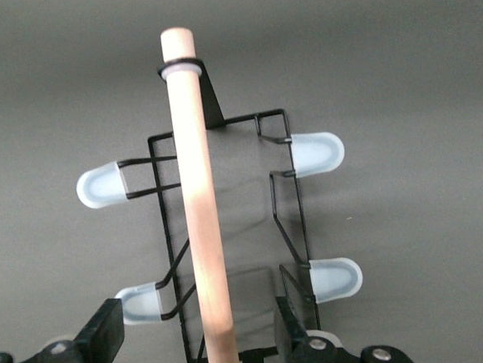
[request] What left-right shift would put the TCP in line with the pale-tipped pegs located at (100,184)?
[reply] Left by 47mm
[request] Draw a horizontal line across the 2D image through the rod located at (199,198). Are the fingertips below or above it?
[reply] Below
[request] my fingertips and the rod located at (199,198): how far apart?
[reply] 71mm
